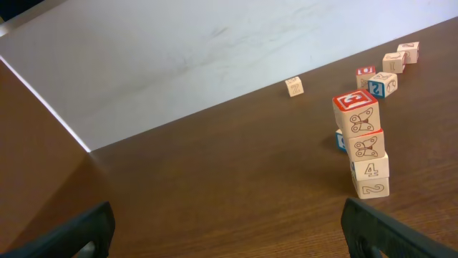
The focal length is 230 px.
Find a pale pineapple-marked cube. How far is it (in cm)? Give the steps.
Pixel: (293, 82)
Edges: (291, 78), (297, 95)
Size in pixels = √((297 − 291)² + (95 − 78)²) = 18 px
Real size ≈ 3.9 cm
Distance from the camera = focal length × real size ÷ size in pixels = 230 × 3.9 ÷ 18 = 49.8 cm
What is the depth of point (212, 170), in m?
0.41
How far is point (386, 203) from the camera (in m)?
0.24
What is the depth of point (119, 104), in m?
0.65
